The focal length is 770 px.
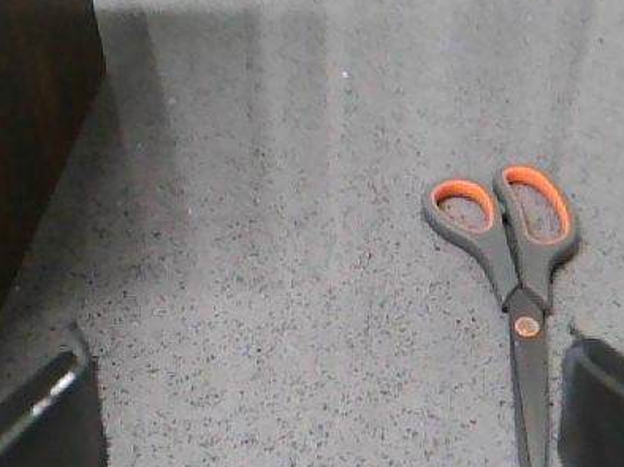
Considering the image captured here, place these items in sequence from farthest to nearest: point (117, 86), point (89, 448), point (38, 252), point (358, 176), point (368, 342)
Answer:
point (117, 86) > point (358, 176) > point (38, 252) > point (368, 342) > point (89, 448)

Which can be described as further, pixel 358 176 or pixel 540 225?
pixel 358 176

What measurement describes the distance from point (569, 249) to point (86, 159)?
27.7 cm

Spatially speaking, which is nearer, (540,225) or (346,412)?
(346,412)

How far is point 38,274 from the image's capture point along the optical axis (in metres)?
0.392

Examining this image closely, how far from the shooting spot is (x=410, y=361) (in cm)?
34.6

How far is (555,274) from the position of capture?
0.383m

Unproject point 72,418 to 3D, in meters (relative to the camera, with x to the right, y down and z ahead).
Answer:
(-0.030, 0.023, 0.101)

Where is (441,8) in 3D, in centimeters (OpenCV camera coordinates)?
(10.1, -17.6, 59.7)

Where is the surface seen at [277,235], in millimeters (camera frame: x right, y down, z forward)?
(-18, 1, 410)

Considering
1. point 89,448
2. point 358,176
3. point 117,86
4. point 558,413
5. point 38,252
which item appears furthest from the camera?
point 117,86

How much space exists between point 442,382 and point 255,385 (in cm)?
8.1

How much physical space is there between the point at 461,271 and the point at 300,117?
0.530 feet

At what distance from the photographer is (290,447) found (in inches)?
12.50

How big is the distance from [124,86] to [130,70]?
0.021 meters

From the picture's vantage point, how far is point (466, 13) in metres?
0.589

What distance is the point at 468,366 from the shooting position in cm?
34.4

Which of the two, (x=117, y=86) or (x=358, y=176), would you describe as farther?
(x=117, y=86)

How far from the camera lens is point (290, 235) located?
409 mm

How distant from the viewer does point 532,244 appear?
1.257 feet

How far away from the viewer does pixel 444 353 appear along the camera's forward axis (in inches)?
13.75

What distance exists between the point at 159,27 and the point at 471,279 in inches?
13.03

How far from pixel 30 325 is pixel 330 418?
14.8 cm
